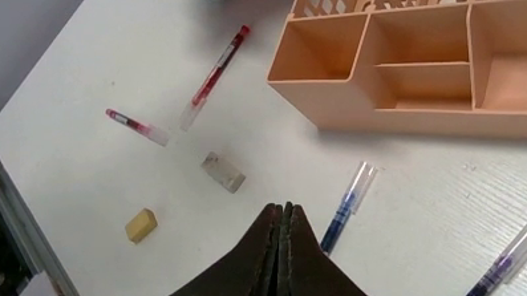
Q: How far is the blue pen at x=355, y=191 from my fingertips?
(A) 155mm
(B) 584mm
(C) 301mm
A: C
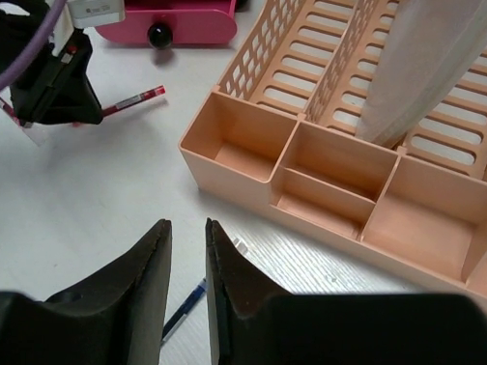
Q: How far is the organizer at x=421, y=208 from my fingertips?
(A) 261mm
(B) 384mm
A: A
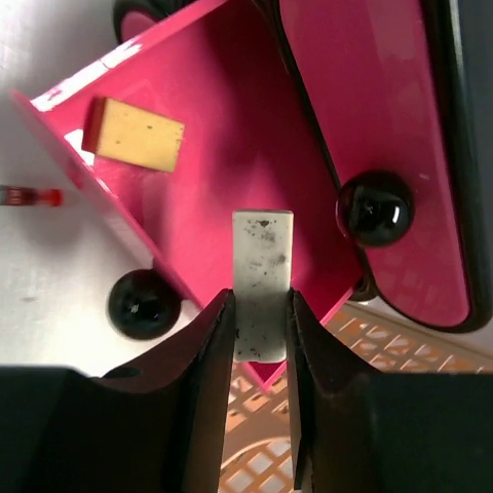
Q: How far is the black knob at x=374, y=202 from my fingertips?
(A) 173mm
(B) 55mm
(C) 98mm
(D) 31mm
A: B
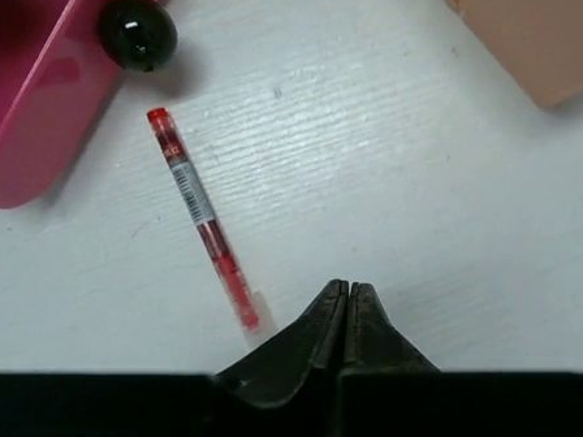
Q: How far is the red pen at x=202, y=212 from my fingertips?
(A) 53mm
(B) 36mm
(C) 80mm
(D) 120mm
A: D
